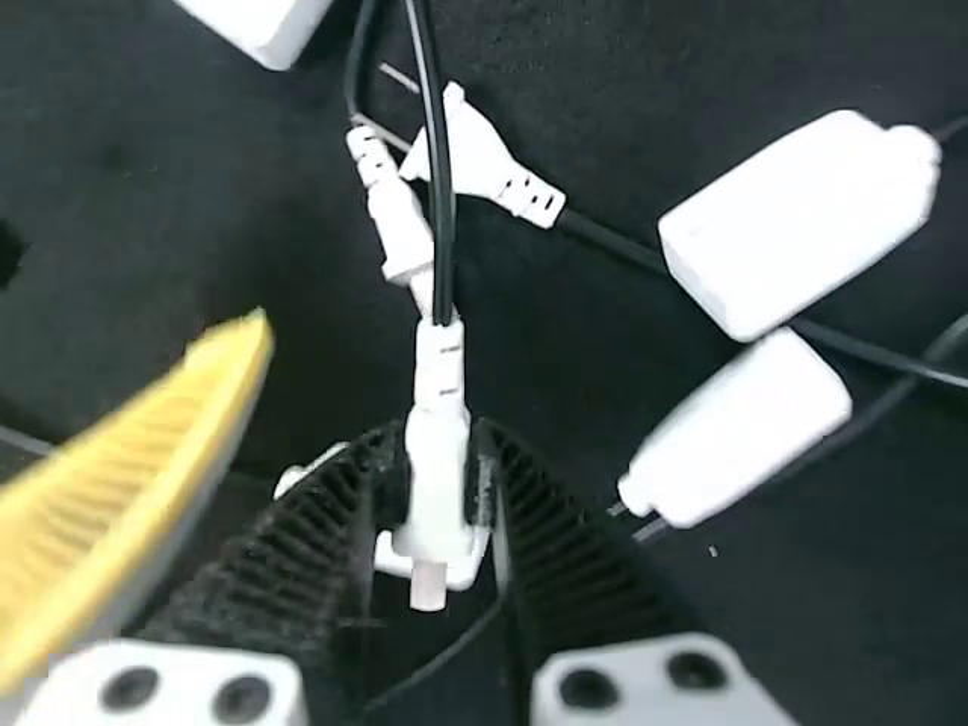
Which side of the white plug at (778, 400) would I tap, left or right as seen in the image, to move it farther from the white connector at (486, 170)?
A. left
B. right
A
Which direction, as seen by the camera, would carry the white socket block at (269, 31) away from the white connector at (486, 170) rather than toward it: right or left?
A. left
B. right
A
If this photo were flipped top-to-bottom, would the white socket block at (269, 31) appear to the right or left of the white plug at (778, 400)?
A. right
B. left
B
